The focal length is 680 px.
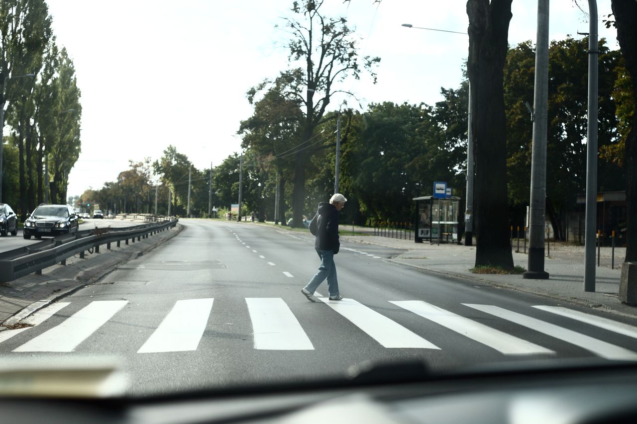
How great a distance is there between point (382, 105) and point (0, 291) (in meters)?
66.5

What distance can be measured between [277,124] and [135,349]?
161ft

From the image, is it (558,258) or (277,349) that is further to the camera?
(558,258)

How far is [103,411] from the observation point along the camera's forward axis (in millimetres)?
1385

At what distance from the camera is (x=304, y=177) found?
5859 cm

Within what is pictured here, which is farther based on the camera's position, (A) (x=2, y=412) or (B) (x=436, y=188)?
(B) (x=436, y=188)

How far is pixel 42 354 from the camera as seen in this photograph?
6.36 m

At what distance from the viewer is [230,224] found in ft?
242

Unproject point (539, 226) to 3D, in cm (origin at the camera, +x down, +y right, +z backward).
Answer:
(37, 546, -1675)

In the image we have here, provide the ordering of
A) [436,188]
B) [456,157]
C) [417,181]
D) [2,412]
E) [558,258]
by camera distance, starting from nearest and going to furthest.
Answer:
[2,412], [558,258], [436,188], [456,157], [417,181]

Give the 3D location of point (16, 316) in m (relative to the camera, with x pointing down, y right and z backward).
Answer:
(1.41, -4.06, -9.09)

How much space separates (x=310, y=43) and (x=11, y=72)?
858 inches

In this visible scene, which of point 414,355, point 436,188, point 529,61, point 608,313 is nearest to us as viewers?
point 414,355

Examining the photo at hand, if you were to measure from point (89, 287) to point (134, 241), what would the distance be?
17.6m

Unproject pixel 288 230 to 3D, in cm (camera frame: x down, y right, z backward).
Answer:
(156, -252, -5750)

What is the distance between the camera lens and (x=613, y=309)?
11.0m

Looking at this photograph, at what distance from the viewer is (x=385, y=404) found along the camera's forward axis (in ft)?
4.67

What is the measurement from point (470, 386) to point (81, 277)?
47.2 feet

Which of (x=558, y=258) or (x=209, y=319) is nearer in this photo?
(x=209, y=319)

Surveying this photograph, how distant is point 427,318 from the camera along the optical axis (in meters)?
9.27

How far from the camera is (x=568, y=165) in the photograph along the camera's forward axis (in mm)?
41625

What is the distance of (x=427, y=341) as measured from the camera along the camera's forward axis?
24.2 feet

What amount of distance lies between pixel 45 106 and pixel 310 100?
20987 millimetres
